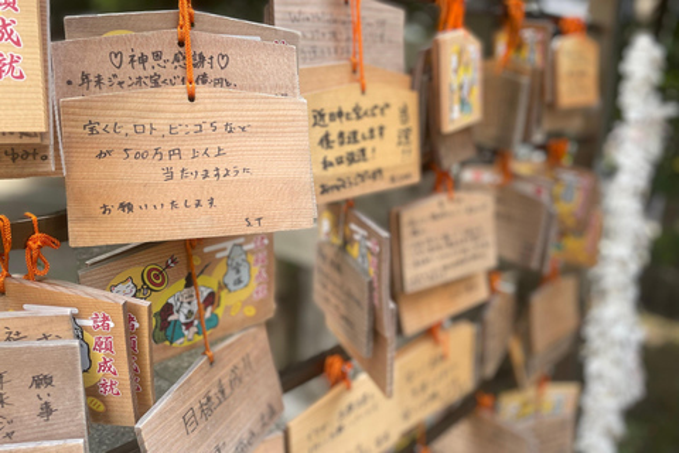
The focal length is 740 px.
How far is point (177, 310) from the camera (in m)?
0.479
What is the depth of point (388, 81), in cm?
54.5
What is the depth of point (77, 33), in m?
0.415
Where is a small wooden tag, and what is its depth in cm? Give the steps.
Pixel: (184, 166)
Edge pixels: (68, 169), (306, 163)
Size in pixels = √((306 − 68)² + (169 − 163)²) = 238 px
Real size ≈ 13.2 cm
Depth = focal length × real size / size in pixels = 740 × 13.2 / 238 = 41.0 cm
